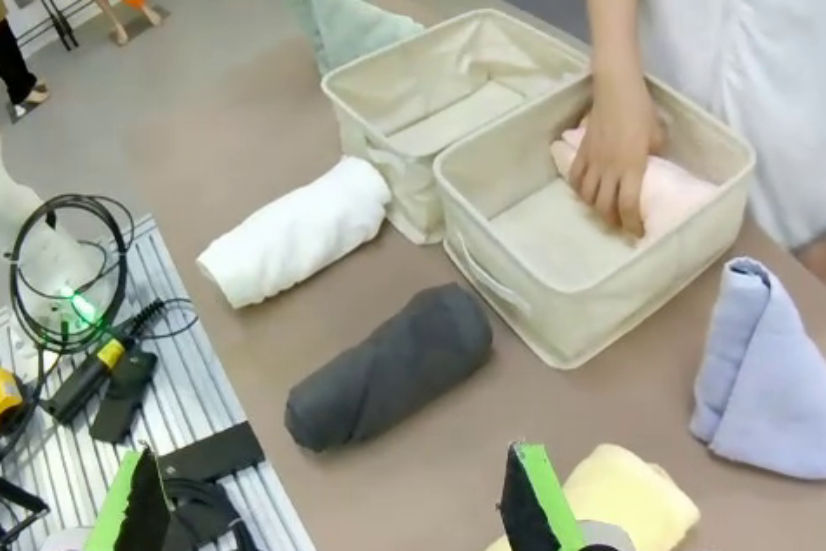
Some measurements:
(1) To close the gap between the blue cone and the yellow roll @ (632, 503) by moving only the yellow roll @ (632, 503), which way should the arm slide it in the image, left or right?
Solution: right
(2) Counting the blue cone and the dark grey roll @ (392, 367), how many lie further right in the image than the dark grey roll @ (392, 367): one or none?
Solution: one
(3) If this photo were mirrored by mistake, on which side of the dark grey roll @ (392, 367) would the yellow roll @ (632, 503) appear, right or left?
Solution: left
